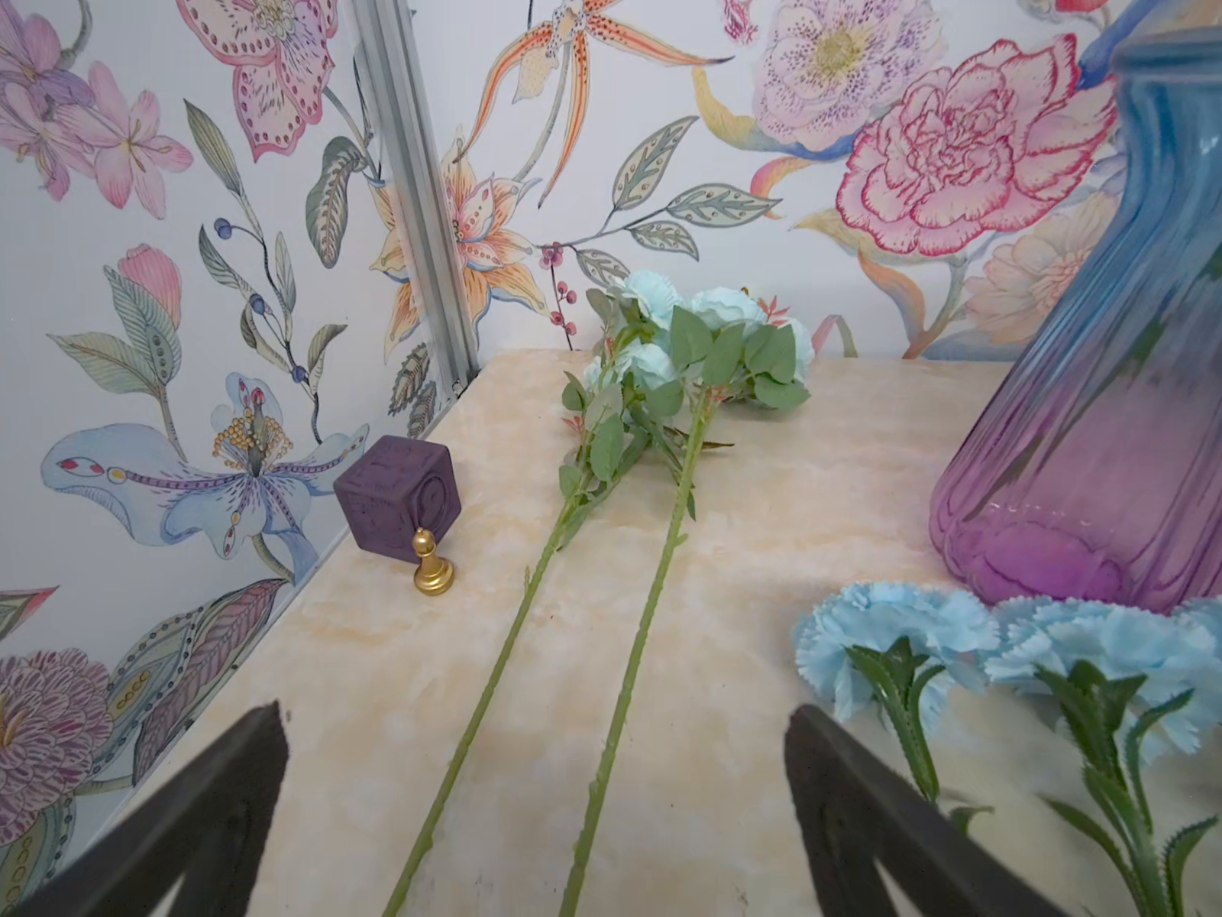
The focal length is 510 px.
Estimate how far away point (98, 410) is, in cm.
27.7
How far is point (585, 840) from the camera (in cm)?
20.6
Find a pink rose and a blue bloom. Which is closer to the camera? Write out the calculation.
Pink rose: at (973, 157), depth ≈ 37.7 cm
Blue bloom: at (876, 613), depth ≈ 20.5 cm
Comparison: 20.5 < 37.7
Answer: blue bloom
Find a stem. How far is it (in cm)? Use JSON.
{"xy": [703, 409], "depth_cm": 34.8}
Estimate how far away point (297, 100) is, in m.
0.384
